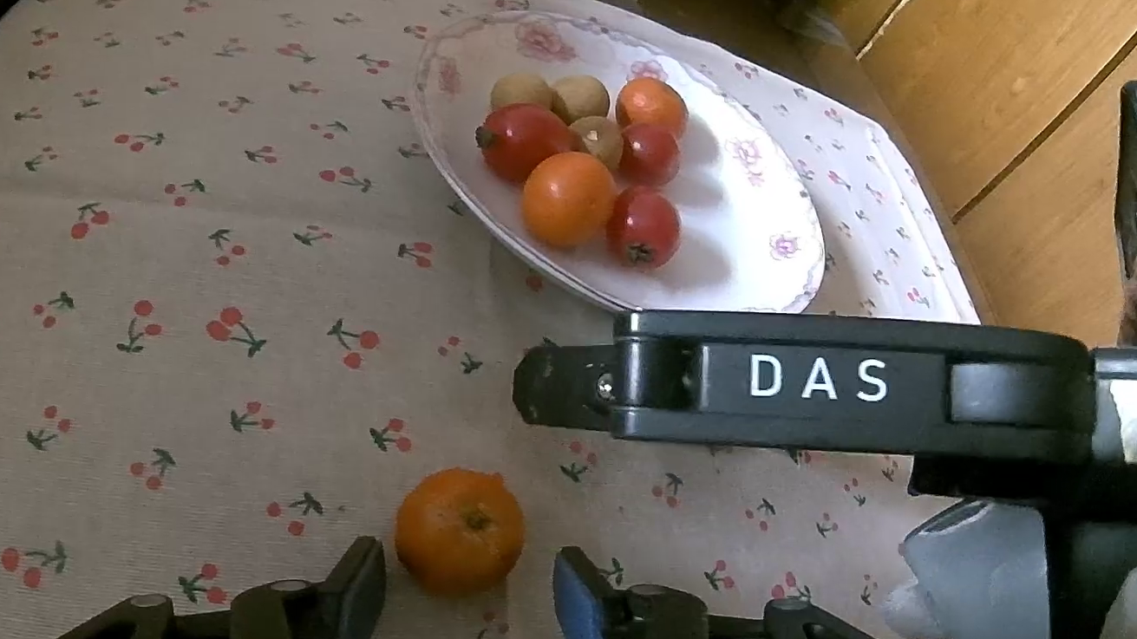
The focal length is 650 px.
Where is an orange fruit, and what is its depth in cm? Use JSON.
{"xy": [457, 536], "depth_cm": 15.8}
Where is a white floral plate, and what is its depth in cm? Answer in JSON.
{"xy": [751, 250], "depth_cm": 26.1}
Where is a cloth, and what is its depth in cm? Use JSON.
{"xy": [153, 309], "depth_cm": 18.1}
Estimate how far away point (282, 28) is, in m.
0.26
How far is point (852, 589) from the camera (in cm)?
21.5
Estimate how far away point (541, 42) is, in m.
0.27
